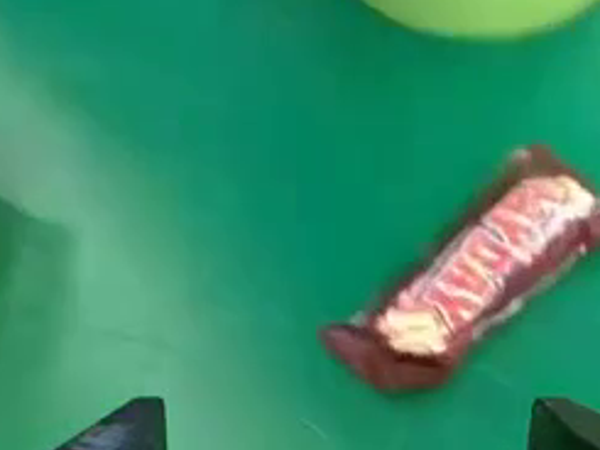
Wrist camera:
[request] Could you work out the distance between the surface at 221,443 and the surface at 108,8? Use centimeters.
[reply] Straight line: 19.6 centimeters.
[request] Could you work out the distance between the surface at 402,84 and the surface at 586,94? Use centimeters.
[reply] Straight line: 6.4 centimeters.
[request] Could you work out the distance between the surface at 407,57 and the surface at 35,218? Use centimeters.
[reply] Straight line: 14.7 centimeters.
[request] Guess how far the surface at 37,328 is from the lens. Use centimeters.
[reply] It's roughly 25.3 centimeters from the lens.
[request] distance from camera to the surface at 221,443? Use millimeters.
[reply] Looks like 224 millimeters.
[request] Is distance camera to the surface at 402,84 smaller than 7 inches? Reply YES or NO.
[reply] NO
